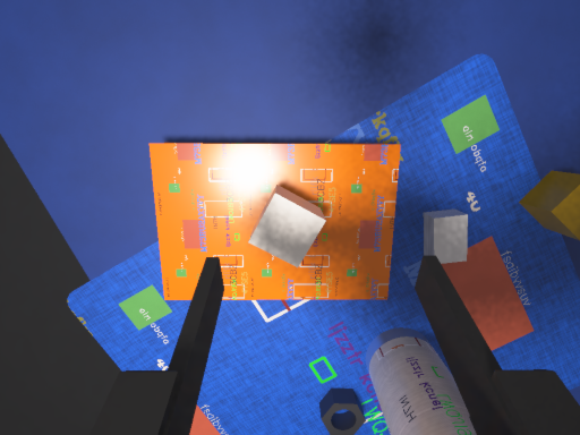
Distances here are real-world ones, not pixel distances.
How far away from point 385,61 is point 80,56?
0.24 meters

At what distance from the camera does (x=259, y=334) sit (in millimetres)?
319

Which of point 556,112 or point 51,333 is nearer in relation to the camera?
point 556,112

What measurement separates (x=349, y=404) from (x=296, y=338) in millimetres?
82

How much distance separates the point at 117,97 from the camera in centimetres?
26.5

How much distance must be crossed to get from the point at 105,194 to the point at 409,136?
26.6 cm

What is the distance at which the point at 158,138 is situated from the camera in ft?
0.90

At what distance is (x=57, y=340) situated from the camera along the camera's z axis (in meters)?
1.27

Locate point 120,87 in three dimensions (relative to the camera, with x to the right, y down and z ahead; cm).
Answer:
(-13.7, -10.5, 26.3)

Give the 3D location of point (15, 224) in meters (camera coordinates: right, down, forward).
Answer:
(-0.972, 0.026, 1.155)

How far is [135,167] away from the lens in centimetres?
27.9

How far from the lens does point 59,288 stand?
1.22 metres

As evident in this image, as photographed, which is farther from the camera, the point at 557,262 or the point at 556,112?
the point at 557,262

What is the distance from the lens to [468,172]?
0.929 feet

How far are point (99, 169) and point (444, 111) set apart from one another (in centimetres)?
29.5

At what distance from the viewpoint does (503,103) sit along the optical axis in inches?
10.61

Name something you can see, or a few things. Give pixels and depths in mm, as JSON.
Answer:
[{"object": "nut", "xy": [346, 418], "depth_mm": 336}, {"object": "cube", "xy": [287, 227], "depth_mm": 219}, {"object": "book", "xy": [236, 193], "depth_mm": 252}, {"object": "block", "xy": [445, 235], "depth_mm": 274}]

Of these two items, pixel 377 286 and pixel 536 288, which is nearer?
pixel 377 286
